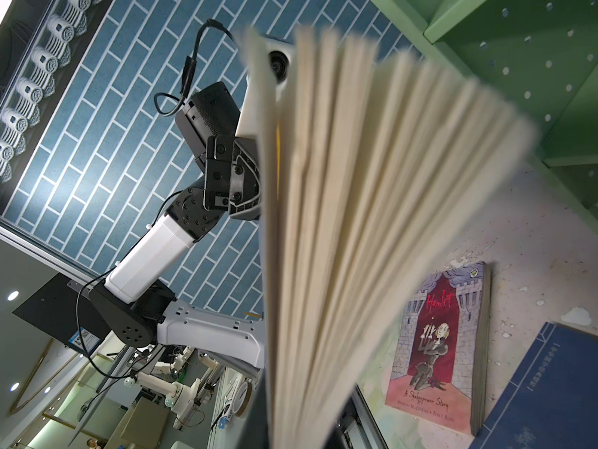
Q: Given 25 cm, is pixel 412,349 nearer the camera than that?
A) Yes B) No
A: B) No
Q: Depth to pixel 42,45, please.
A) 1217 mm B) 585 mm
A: B) 585 mm
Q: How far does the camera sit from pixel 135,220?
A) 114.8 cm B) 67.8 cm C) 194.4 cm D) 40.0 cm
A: B) 67.8 cm
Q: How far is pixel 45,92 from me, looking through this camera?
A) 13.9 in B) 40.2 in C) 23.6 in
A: C) 23.6 in
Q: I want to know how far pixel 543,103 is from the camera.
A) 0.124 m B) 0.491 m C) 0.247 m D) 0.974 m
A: C) 0.247 m
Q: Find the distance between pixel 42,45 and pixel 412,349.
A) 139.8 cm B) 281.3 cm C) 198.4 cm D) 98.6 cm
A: D) 98.6 cm
